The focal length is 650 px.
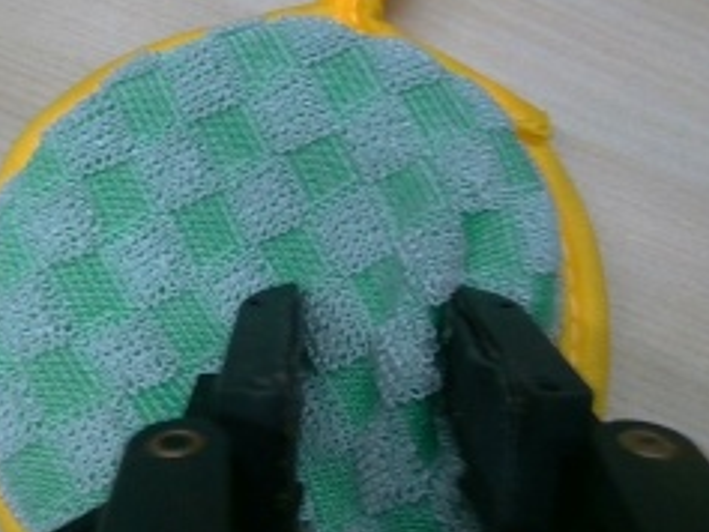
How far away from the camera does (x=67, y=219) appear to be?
0.341 feet

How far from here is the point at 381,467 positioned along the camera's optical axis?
0.328 feet

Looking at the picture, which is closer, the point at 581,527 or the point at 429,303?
the point at 581,527

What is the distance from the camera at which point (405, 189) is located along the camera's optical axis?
0.110 meters

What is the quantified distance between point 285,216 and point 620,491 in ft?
0.215

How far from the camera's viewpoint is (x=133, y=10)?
0.491 feet

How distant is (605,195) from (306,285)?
0.238 feet

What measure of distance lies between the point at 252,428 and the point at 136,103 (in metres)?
0.067

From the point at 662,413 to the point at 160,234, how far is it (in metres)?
0.102

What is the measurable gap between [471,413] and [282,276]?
0.039 m

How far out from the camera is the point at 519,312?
0.084 m

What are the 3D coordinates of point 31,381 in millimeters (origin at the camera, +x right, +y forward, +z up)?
(-51, 99, -18)

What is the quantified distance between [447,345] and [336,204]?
33mm

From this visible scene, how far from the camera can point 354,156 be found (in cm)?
11.0

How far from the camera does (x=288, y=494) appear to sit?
0.221 ft

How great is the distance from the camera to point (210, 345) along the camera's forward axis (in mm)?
91

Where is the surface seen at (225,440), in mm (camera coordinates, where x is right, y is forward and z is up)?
(-13, 66, -18)

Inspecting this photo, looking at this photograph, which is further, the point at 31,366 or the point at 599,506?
the point at 31,366

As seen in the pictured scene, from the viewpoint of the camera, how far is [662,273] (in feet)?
0.447

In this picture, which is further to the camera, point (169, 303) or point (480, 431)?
point (169, 303)

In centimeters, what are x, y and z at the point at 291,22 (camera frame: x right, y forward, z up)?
(-1.1, 11.8, 4.3)
